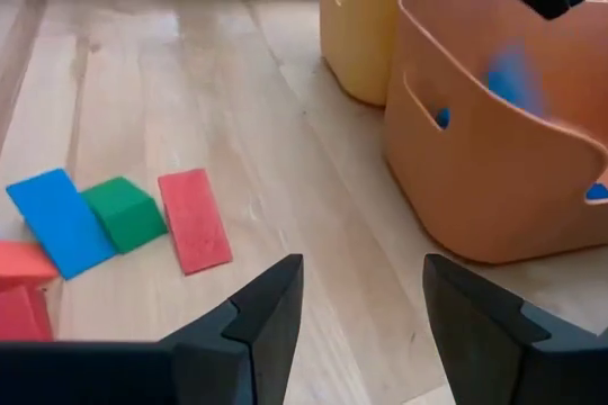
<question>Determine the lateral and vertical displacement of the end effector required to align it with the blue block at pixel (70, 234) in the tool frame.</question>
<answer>6.3 inches left, then 1.3 inches down</answer>
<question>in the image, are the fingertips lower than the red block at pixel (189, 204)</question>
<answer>yes</answer>
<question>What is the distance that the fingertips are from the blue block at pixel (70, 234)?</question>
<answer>7.4 inches</answer>
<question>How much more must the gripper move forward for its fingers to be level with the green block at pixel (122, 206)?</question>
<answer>4.0 inches</answer>
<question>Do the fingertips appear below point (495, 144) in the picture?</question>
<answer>yes</answer>
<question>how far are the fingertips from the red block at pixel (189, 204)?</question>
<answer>6.1 inches</answer>
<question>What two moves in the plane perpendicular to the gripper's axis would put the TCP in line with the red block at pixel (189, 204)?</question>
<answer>3.8 inches left, then 0.9 inches down</answer>
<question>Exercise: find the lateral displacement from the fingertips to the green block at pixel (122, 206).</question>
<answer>5.2 inches left</answer>
